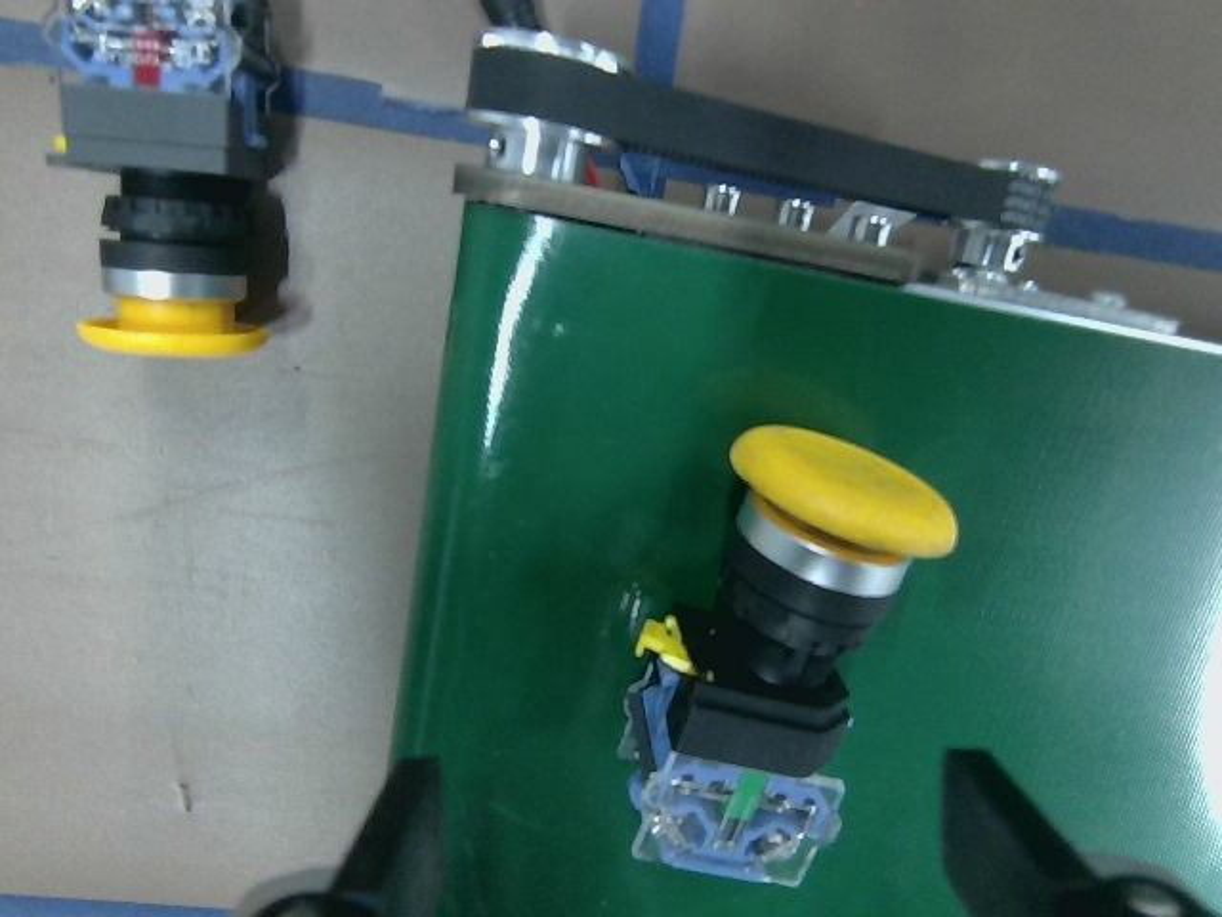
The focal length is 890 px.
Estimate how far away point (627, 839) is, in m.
0.188
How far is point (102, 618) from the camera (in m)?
0.240
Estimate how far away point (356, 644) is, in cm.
24.9
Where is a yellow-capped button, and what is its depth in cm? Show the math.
Pixel: (837, 488)
Opposite edges: (732, 448), (956, 535)
Apparent size = sqrt((956 - 732)**2 + (535 - 448)**2) = 240 px
Actual size ~ 4.1 cm
Depth = focal length * actual size / apparent size = 890 * 4.1 / 240 = 15.2 cm
